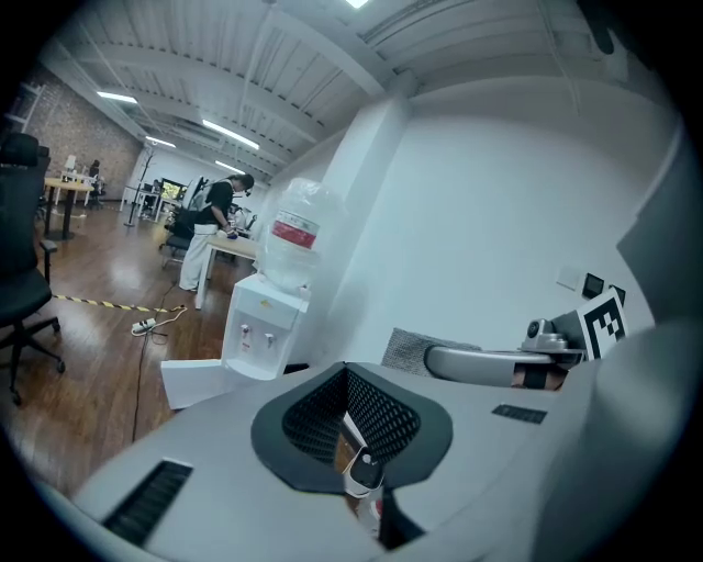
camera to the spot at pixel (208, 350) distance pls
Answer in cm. 97.7cm
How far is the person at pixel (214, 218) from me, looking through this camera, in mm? 1376mm
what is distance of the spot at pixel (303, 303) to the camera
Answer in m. 0.649m
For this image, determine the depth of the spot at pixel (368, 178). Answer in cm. 103.6cm
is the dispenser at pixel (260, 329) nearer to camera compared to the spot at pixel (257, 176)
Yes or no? Yes
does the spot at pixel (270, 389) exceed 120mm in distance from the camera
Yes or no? No
